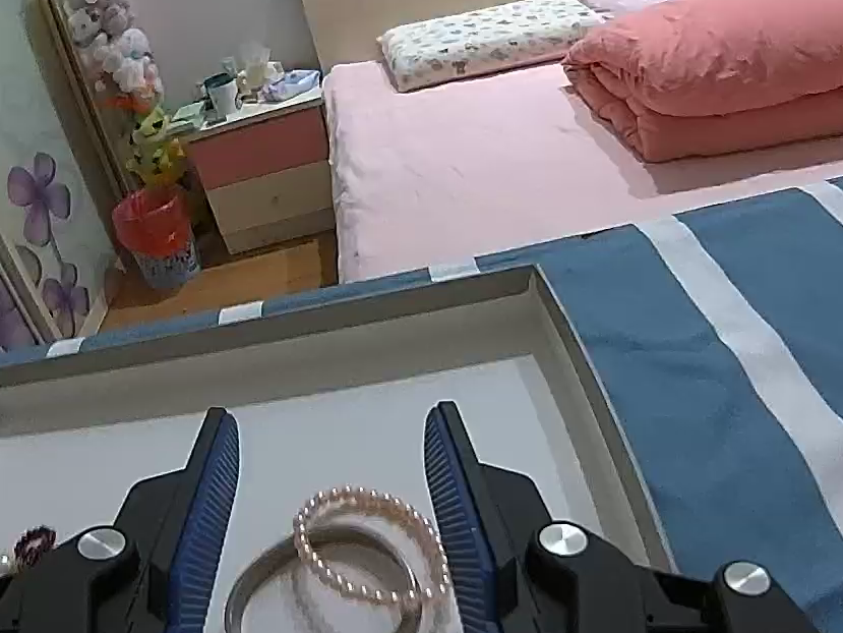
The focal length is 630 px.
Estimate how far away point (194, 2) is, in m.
2.026
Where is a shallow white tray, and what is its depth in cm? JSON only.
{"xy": [330, 392], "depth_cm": 29.6}
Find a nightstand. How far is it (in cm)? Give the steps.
Position in the image: (262, 162)
Edges: (248, 103), (282, 240)
Size in the image = √((282 − 248)² + (240 − 103)²) = 141 px
True size ≈ 46.6 cm
Depth = focal length × true size ÷ size in the image = 630 × 46.6 ÷ 141 = 208.2 cm
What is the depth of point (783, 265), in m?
0.278
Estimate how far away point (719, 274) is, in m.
0.290
